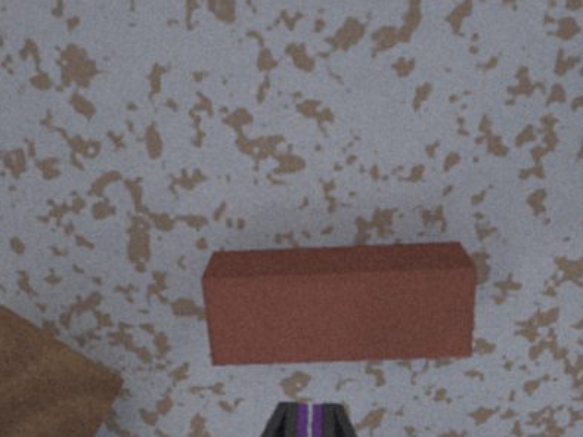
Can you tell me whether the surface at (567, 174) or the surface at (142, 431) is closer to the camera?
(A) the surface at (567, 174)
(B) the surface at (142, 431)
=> A
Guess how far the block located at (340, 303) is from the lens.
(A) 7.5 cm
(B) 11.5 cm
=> B
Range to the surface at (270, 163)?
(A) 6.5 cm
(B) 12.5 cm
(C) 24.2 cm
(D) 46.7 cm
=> B
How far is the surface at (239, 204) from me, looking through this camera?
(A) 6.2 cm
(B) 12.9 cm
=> B
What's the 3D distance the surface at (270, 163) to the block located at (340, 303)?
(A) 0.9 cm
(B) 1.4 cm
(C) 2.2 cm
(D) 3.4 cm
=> D
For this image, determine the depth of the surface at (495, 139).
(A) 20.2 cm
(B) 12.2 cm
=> B
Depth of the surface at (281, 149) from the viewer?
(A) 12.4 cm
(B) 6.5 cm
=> A
